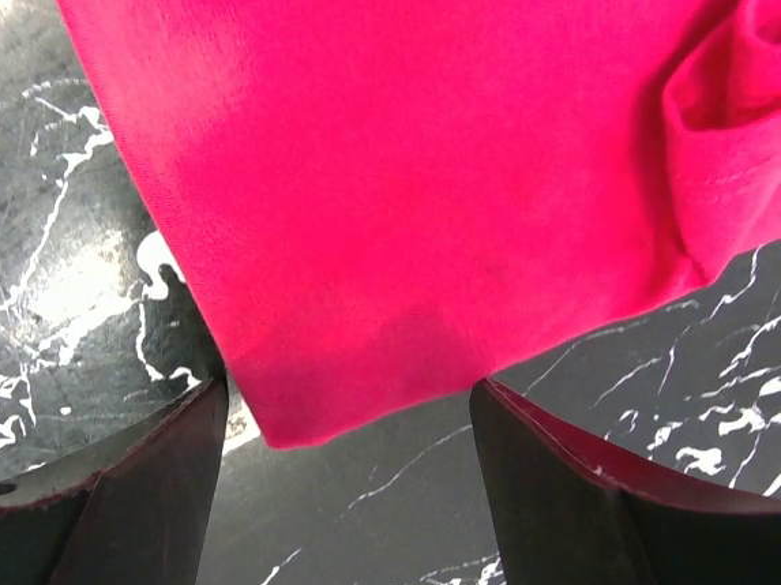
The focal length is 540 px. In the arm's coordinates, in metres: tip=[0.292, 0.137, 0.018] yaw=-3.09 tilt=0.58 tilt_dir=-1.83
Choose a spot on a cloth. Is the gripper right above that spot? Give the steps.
Cloth: pixel (409, 188)
Where the gripper would land: (343, 390)
Error right in the picture ≈ 0.017 m
Error up in the picture ≈ 0.055 m
Picture right, in the arm's axes = (cos(yaw), sin(yaw)) = (cos(-3.09), sin(-3.09)) = (-0.999, -0.052)
Picture up, in the arm's axes = (-sin(yaw), cos(yaw)) = (0.052, -0.999)
Move = error right * picture right + error up * picture up = 0.017 * (-0.999, -0.052) + 0.055 * (0.052, -0.999) = (-0.014, -0.056) m
New position = tip + move = (0.292, 0.137) + (-0.014, -0.056) = (0.278, 0.081) m
Length of the move = sqrt((-0.014)^2 + (-0.056)^2) = 0.058 m
Lined up (within 0.02 m)? 0.058 >= 0.02, so no
